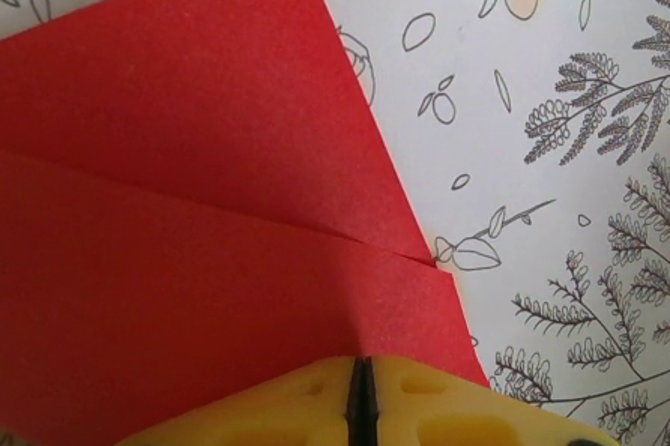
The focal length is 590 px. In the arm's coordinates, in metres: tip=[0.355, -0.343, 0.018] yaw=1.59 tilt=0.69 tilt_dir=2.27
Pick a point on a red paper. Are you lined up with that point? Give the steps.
Red paper: pixel (203, 86)
Spot straight below the gripper: (356, 377)
Error right in the picture ≈ -0.025 m
Error up in the picture ≈ 0.045 m
Picture right, in the arm's axes = (cos(yaw), sin(yaw)) = (cos(1.59), sin(1.59)) = (-0.019, 1.000)
Picture up, in the arm's axes = (-sin(yaw), cos(yaw)) = (-1.000, -0.019)
Move = error right × picture right + error up × picture up = -0.025 × (-0.019, 1.000) + 0.045 × (-1.000, -0.019) = (-0.045, -0.026) m
Target = tip + move = (0.355, -0.343) + (-0.045, -0.026) = (0.310, -0.369) m
Distance to move = √((-0.045)² + (-0.026)²) = 0.052 m
Lined up (within 0.02 m)? 0.052 ≥ 0.02, so no
